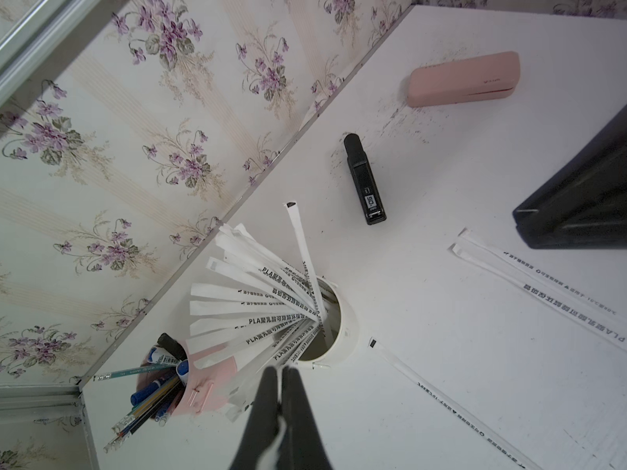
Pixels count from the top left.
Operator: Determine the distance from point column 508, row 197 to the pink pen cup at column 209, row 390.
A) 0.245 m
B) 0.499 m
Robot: B
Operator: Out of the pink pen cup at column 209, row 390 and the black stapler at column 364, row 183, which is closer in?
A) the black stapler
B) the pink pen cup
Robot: B
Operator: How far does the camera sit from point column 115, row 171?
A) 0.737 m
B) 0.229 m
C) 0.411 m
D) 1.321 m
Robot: C
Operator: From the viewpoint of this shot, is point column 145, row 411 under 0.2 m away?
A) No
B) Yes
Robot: A
